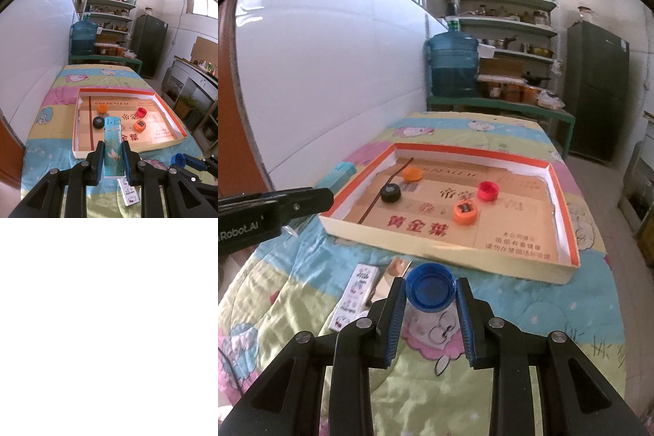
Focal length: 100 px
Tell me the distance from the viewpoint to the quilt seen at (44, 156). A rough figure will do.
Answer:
7 in
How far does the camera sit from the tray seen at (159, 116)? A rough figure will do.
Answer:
13 in
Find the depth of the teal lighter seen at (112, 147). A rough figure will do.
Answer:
5 in
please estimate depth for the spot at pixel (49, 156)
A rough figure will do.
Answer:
7 in
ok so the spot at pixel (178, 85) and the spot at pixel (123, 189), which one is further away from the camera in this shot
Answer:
the spot at pixel (178, 85)
